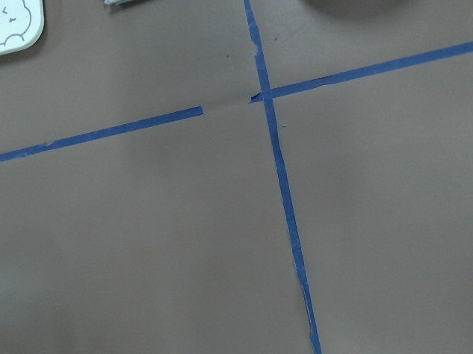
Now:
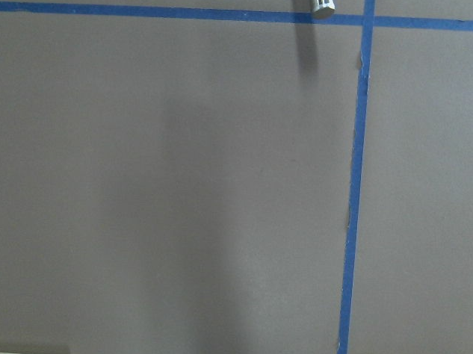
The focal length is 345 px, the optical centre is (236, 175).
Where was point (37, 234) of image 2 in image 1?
[393, 297]
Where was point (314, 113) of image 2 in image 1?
out of view
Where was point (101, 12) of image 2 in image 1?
[403, 65]
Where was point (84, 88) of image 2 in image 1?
[405, 140]
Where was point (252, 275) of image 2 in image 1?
out of view
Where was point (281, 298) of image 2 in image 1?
out of view
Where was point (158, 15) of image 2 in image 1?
[463, 52]
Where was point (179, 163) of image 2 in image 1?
out of view
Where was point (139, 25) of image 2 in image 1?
[445, 66]
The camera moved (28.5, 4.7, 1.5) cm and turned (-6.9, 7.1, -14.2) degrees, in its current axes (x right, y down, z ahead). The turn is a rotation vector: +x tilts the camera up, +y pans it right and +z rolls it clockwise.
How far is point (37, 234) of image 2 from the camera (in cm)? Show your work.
In image 1: (393, 297)
Lens distortion: small
With the camera's turn undone = (393, 297) rotated by (6.9, -7.1, 14.2) degrees = (313, 275)
Parallax in x = 313 - 37 = 276 px
Pixels from centre = 313 - 236 = 77 px
Depth = (focal length · move right - pixels from centre · move ahead) / parallax = (345 · 28.5 - 77 · 1.5) / 276 = (9832.5 - 115.5) / 276 = 9717 / 276 = 35.2 cm
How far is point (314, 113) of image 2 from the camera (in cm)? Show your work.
In image 1: out of view, so can't triangulate
Depth by eye ≈ 33.6 cm
